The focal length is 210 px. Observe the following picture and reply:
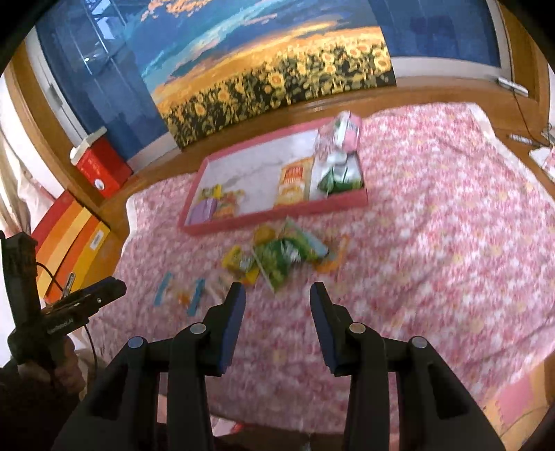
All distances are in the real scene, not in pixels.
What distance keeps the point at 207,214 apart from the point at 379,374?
0.31 m

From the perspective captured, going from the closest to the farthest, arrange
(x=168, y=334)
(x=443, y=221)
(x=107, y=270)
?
(x=443, y=221) → (x=168, y=334) → (x=107, y=270)

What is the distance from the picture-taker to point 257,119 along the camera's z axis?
0.36 metres

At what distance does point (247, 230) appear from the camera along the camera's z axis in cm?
28.4

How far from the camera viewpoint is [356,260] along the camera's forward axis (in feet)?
0.65

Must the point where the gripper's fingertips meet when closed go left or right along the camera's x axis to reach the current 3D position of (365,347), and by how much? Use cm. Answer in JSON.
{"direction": "right", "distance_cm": 3.1}

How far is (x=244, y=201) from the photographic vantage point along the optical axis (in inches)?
12.67

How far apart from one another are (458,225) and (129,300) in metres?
0.48

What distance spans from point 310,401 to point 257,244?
0.18m

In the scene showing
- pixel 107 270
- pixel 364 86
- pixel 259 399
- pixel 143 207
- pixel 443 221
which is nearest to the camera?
pixel 259 399

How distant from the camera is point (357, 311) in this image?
0.17 meters

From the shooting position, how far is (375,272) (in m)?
0.18

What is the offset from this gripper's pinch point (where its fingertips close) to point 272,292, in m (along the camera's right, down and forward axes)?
(-0.007, 0.024, 0.083)

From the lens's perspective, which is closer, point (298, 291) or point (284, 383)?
point (284, 383)

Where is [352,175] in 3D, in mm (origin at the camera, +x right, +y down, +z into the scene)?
(83, -65, 224)

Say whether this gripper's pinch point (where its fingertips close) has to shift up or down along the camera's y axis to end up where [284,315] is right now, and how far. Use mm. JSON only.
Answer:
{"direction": "down", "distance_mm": 42}

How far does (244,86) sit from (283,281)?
359mm

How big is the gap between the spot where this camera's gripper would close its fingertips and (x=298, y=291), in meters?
0.08

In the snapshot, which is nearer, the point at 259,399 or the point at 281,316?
the point at 259,399

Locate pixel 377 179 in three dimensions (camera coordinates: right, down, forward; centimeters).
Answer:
(13.1, -7.1, 25.4)

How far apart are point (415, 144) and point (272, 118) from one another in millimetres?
250

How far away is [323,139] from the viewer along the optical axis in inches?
10.76

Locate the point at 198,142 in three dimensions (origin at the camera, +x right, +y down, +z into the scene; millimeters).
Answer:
(-173, -196, 413)

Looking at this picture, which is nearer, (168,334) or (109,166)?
(168,334)

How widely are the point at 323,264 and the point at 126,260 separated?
39.5 cm

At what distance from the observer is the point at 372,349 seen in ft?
0.21

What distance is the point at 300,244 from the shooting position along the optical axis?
206mm
